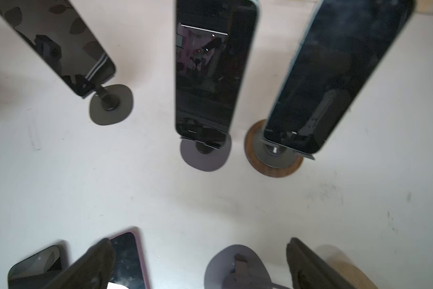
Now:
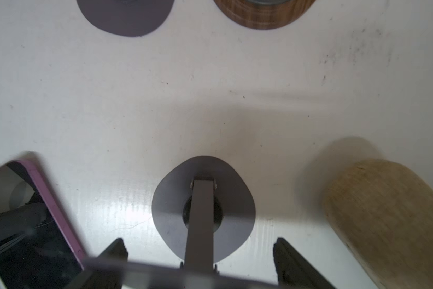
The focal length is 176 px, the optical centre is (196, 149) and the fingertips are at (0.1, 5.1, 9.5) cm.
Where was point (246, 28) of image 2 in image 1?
[264, 175]
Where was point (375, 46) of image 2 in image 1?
[333, 194]
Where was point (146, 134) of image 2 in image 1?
[206, 225]
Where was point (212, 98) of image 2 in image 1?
[246, 210]
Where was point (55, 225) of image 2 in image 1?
[141, 277]
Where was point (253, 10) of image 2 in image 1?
[268, 169]
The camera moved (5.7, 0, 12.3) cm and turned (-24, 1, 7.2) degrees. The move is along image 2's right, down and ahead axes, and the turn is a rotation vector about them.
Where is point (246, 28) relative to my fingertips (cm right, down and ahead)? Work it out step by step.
Match in image 1: (264, 175)
Lens distortion: small, but non-square pixels can throw off triangulation
Depth by eye ~ 13.9 cm
Right of the camera ~ 3.9 cm
Down from the camera ~ -8.9 cm
Offset = (right, down, depth) - fingertips = (3.9, -8.9, 13.9) - (0.1, 5.1, 9.5) = (3.8, -14.0, 4.4) cm
Is that point where the fingertips would close? no
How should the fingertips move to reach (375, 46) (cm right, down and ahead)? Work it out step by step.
Match in image 1: (333, 194)
Lens distortion: small, but non-square pixels can throw off triangulation
Depth by eye ~ 13.5 cm
Right of the camera ~ 13.8 cm
Down from the camera ~ -7.4 cm
Offset = (right, down, depth) - fingertips = (13.8, -7.4, 13.5) - (0.1, 5.1, 9.5) = (13.7, -12.5, 4.0) cm
Is that point where the fingertips would close? no
